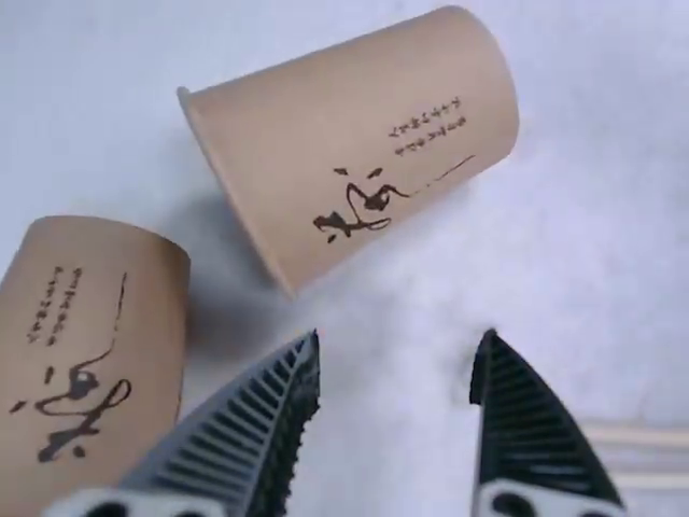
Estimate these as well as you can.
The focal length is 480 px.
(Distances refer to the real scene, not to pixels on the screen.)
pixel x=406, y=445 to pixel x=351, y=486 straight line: 0.9 inches.
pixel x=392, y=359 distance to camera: 6.6 inches.
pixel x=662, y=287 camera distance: 6.0 inches.
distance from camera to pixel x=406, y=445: 6.3 inches.
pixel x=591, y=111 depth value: 6.7 inches.
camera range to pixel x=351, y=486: 6.4 inches.
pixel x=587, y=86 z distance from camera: 6.8 inches.
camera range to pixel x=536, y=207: 6.6 inches.
